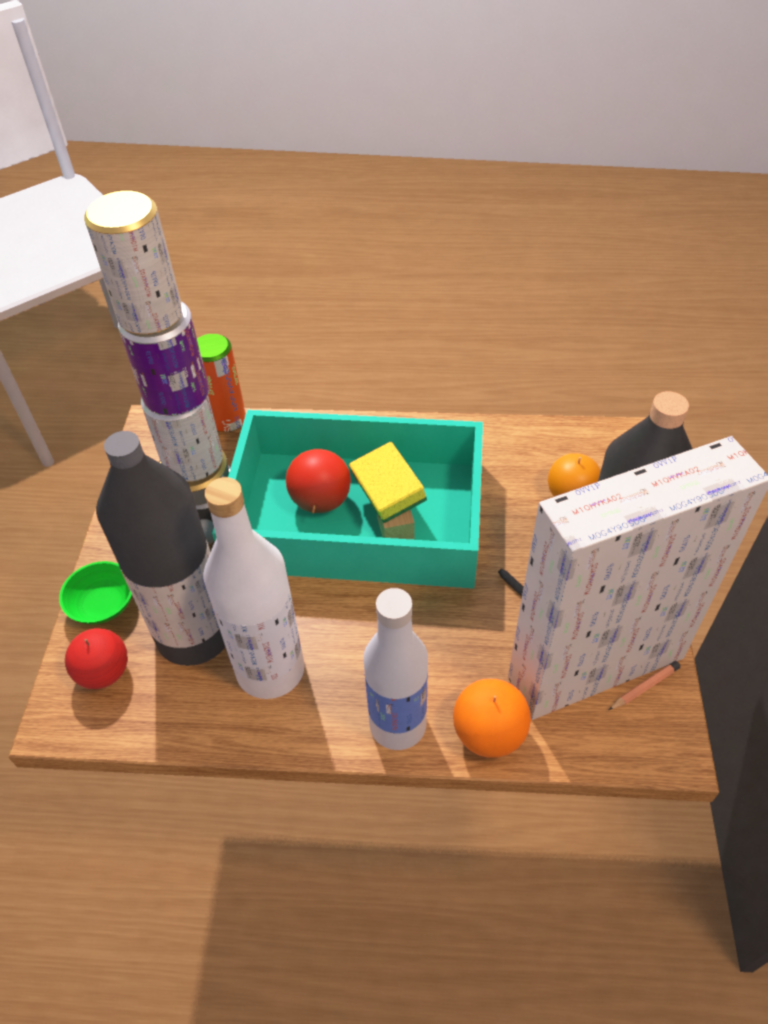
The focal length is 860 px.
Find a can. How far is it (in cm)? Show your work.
Pixel: (222, 382)
Endpoints: (212, 334), (232, 430)
Size in pixels = sqrt((232 - 212)^2 + (430 - 334)^2) = 98 px
Actual size: about 13.6 cm
Depth = focal length * actual size / size in pixels = 860 * 13.6 / 98 = 119.3 cm
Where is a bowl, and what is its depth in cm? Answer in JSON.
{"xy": [95, 593], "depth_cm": 101.0}
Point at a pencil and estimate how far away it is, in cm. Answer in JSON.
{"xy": [646, 684], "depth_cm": 91.2}
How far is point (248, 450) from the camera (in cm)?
107.7
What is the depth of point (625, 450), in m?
0.788
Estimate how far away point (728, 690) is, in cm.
148.7
